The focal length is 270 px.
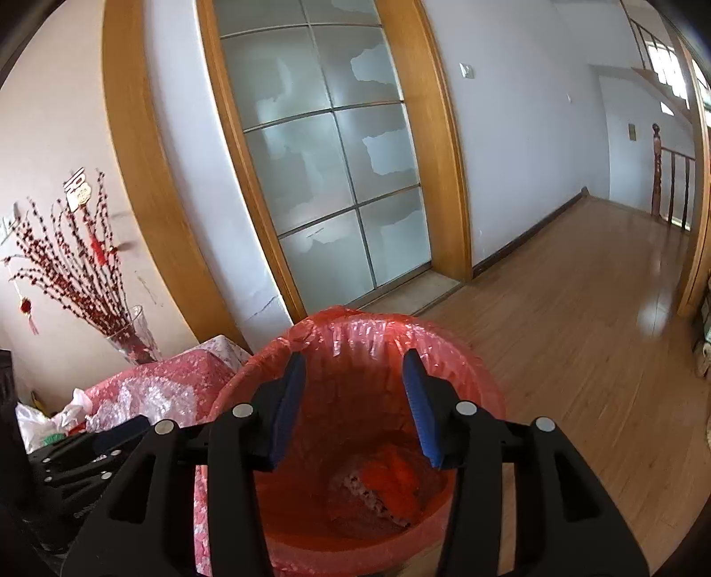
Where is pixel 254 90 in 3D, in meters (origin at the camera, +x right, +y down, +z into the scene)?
(-0.435, -0.862, 0.900)

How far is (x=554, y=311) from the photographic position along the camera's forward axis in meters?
1.169

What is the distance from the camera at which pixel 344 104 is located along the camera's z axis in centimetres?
112.4

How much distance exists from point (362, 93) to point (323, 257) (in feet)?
2.912

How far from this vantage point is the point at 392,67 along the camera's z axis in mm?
1135

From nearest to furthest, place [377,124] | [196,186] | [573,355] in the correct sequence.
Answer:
[196,186]
[573,355]
[377,124]

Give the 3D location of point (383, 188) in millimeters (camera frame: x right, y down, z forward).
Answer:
(152, -537, 1399)

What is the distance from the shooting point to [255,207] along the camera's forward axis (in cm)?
82.4

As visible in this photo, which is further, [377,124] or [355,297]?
[355,297]

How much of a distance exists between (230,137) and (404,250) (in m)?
1.168

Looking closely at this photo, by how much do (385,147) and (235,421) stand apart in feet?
4.885

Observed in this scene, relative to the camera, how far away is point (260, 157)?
1.040m

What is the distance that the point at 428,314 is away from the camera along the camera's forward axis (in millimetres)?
1413

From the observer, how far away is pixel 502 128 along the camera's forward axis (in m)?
1.297

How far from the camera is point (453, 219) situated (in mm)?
1389

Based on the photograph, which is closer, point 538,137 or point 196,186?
point 196,186

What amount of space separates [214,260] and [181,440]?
88.5 centimetres
